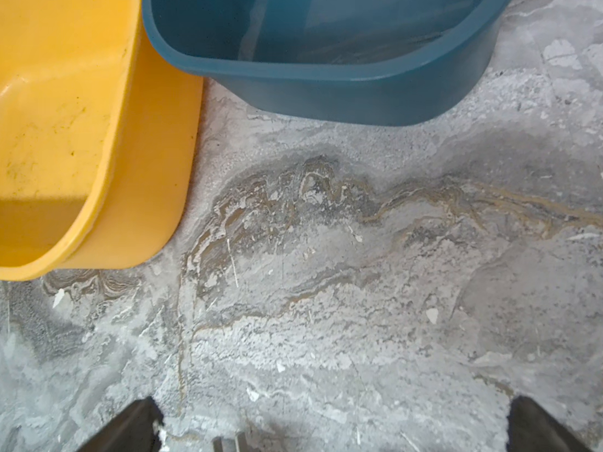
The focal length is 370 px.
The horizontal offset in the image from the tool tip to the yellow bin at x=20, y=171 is twenty-five centimetres to the left.
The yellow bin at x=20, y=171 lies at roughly twenty-nine centimetres from the camera.
